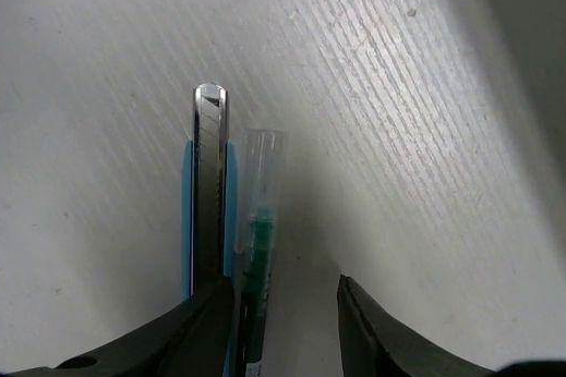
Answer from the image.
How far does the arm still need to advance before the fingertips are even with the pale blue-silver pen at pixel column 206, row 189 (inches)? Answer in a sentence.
The approach depth from the fingertips to the pale blue-silver pen at pixel column 206, row 189 is about 0.9 in.
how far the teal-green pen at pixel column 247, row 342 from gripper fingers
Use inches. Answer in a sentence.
The teal-green pen at pixel column 247, row 342 sits 1.0 in from the gripper's fingertips.
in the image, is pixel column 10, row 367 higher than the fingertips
No.
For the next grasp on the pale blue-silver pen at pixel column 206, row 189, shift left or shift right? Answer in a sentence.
To reach the pale blue-silver pen at pixel column 206, row 189, the hand has to go left.
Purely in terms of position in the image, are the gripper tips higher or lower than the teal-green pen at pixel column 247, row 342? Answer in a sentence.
The gripper tips are higher in the image.
